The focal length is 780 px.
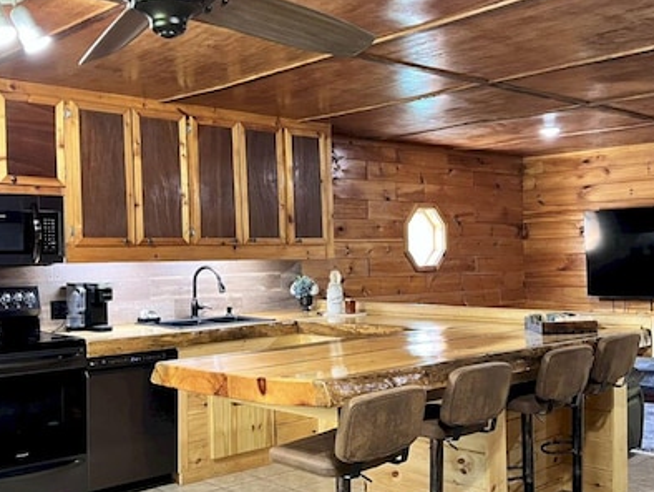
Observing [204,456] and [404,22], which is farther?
[204,456]

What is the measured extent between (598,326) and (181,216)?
2.59 m

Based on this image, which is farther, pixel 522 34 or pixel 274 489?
pixel 274 489

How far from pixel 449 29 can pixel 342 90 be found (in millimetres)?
1311

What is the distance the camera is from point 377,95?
16.0 ft

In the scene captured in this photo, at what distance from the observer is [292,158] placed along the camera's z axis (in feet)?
18.6

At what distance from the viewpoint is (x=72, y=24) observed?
3246mm

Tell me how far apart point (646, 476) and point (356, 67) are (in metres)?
2.91

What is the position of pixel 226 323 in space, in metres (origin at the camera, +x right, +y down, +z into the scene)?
(-0.65, 0.50, 5.05)

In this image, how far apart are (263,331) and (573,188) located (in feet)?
13.7

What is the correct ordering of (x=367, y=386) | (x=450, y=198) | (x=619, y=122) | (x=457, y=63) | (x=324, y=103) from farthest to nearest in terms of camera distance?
1. (x=450, y=198)
2. (x=619, y=122)
3. (x=324, y=103)
4. (x=457, y=63)
5. (x=367, y=386)

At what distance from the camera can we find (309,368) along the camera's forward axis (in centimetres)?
279

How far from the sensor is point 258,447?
4.92 meters

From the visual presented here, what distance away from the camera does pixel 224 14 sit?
228 cm

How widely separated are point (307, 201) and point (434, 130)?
4.15 feet

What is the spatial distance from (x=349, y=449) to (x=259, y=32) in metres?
1.35

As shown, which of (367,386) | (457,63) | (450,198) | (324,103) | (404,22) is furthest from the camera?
(450,198)

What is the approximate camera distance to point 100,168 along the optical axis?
182 inches

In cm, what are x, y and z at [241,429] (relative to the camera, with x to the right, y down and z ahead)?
(-53, 115, 483)

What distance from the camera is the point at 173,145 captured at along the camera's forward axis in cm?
498

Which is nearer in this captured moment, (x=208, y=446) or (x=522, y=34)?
(x=522, y=34)

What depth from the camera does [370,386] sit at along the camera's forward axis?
2641mm

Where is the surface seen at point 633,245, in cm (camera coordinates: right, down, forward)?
(280, 0, 725)
